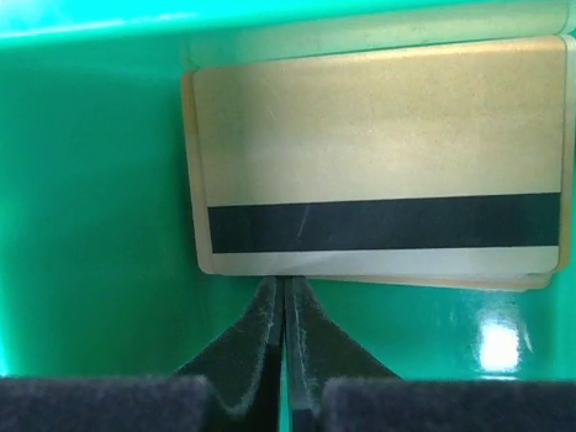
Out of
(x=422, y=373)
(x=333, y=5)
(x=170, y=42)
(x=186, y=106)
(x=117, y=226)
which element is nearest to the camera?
(x=333, y=5)

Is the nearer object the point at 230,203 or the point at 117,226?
the point at 117,226

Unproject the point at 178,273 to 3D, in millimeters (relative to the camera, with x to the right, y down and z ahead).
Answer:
(-27, 14, 134)

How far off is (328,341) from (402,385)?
6.1cm

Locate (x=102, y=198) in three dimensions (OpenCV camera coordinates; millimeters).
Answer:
(-36, -3, 104)

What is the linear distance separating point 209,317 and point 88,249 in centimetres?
5.9

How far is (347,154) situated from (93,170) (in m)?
0.06

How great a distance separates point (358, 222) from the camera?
0.414 feet

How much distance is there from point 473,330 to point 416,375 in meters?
0.02

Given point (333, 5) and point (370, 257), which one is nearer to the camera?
point (333, 5)

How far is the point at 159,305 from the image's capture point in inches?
4.96

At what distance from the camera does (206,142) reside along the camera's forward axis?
0.13m

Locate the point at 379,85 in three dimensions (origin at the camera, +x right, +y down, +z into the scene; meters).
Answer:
(0.020, -0.029, 0.119)

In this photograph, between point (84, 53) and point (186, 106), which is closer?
point (84, 53)

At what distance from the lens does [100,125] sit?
0.338 feet

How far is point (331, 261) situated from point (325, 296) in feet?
0.08

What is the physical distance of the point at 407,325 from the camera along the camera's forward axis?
149 mm

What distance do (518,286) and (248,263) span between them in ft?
0.22

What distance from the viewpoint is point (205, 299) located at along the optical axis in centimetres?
15.0

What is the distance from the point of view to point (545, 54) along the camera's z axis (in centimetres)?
11.0

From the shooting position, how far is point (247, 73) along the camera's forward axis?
125 mm

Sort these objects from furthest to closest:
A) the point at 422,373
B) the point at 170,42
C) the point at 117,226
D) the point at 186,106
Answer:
the point at 422,373, the point at 186,106, the point at 117,226, the point at 170,42

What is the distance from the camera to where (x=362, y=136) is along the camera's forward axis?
0.399ft
